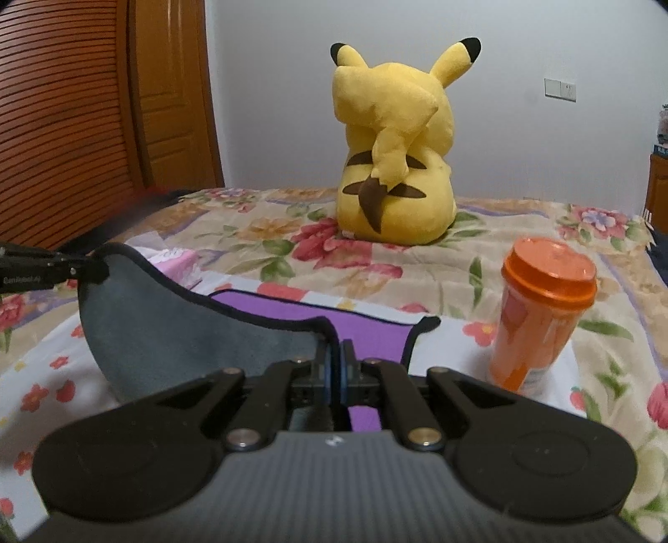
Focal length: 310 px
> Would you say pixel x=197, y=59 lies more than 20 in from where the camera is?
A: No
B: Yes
B
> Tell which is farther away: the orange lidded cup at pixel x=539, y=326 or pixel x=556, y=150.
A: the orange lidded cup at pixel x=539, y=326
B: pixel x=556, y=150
B
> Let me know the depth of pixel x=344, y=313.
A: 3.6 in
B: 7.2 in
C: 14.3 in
C
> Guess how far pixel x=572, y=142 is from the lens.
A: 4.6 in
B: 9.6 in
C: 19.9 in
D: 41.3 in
D
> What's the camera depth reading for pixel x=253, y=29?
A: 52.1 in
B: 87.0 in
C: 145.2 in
A
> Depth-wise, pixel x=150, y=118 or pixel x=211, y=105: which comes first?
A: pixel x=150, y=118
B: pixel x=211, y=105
A
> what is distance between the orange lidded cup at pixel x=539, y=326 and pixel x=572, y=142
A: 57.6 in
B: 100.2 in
A
